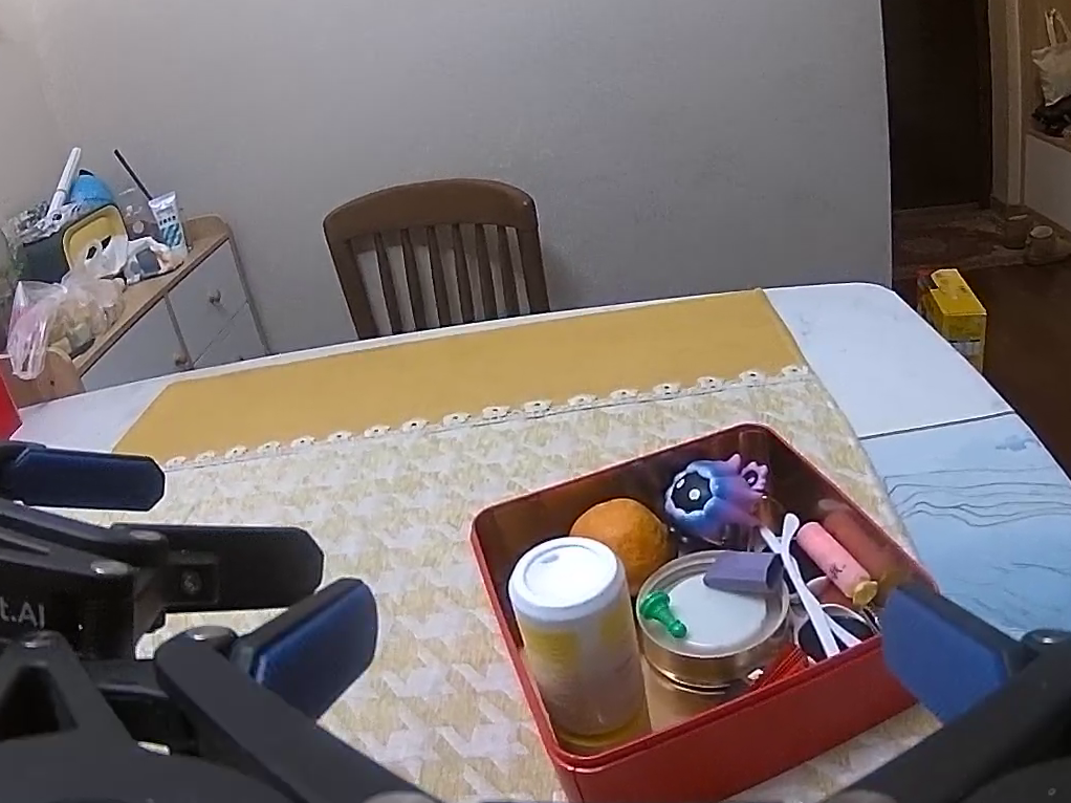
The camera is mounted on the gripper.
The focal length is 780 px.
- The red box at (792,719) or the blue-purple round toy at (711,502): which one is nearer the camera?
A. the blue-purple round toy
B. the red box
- B
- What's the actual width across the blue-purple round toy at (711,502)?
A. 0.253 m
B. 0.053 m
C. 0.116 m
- B
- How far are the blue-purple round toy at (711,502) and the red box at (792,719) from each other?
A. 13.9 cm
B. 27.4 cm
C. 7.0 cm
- A
